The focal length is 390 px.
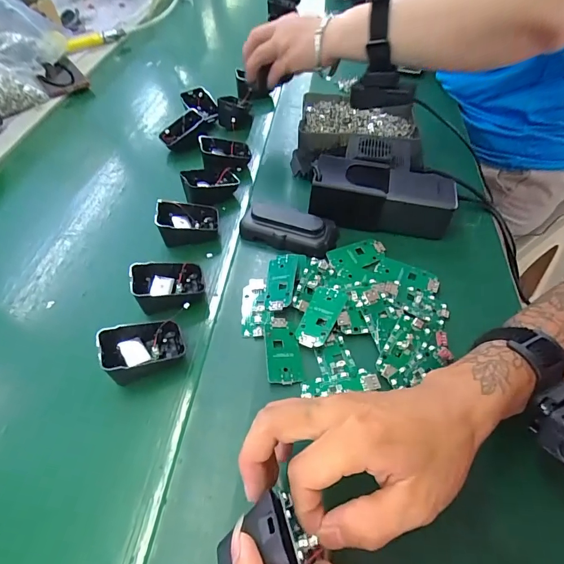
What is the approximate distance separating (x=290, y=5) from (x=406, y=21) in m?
0.69

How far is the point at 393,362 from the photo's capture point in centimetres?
33.6

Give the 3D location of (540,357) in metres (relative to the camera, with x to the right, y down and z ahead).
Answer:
(0.180, 0.052, 0.270)

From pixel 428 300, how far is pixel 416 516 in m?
0.22

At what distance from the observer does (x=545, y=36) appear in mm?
391

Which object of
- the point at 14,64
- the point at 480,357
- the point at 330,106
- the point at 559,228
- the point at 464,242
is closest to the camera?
the point at 480,357

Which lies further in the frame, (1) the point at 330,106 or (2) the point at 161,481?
(1) the point at 330,106

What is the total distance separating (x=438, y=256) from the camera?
16.98 inches

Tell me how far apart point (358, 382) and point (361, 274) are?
0.12m

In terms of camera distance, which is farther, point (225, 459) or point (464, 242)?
point (464, 242)

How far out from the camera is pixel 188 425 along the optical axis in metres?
0.31

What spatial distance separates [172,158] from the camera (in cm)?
58.3

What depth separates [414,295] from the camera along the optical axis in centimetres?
38.1

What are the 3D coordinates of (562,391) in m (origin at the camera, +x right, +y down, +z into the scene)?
(0.197, 0.077, 0.272)

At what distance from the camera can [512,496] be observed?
0.945ft

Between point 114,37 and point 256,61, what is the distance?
23.27 inches

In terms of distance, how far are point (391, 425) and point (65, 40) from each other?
3.245 ft

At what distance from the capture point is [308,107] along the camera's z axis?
1.848 ft

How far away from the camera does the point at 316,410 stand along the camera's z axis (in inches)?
8.86

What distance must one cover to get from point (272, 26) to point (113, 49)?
60.3cm

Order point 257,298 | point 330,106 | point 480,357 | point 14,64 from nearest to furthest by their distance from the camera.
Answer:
point 480,357
point 257,298
point 330,106
point 14,64

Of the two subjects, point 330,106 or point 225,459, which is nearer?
point 225,459

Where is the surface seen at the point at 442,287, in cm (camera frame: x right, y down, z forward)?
(16.3, 0.5, 39.3)
